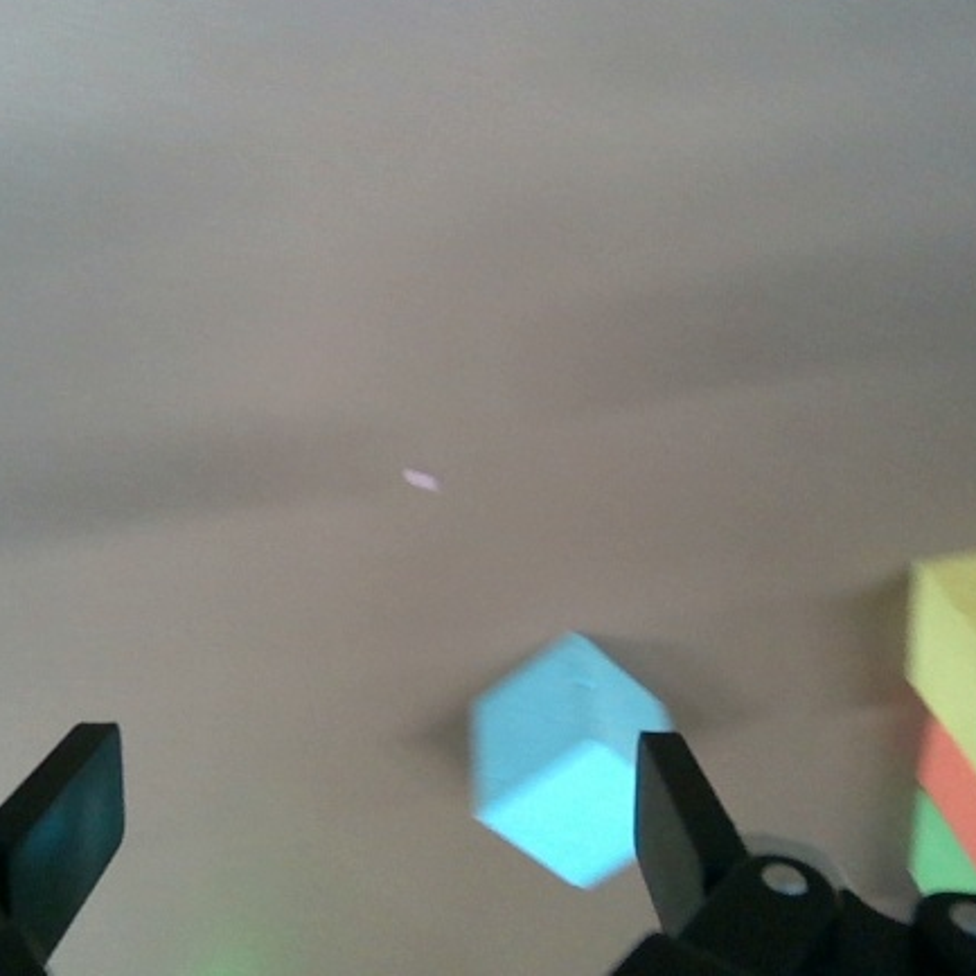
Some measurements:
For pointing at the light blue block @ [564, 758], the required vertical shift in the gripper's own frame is down.
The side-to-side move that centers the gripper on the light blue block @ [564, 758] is 2.2in to the right.
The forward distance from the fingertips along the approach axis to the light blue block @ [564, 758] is 5.6in.
